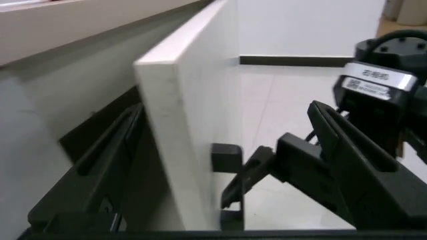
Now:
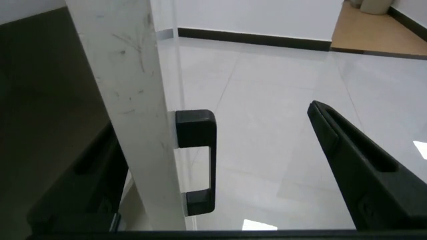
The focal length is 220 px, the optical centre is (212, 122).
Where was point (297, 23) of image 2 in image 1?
[331, 42]
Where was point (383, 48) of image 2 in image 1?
out of view
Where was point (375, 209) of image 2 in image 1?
on the gripper
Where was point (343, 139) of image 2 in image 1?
on the gripper
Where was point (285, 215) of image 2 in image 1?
out of view
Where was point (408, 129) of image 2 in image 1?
out of view
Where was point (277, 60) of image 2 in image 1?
[313, 80]
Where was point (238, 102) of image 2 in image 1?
[280, 123]
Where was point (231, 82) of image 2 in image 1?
[270, 104]
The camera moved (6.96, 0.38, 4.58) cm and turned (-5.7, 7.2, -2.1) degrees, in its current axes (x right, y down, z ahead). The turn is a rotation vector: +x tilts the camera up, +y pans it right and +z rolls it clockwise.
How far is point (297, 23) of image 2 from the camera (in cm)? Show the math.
In image 1: (331, 42)
Lens distortion: small
With the camera's turn undone = (331, 42) rotated by (5.7, -7.2, 2.1) degrees = (304, 26)
Parallax in x = 304 − 297 = 7 px, too small to triangulate
Estimated depth ≈ 149.9 cm
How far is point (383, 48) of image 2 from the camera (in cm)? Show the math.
In image 1: out of view, so can't triangulate
Estimated depth ≈ 157.3 cm
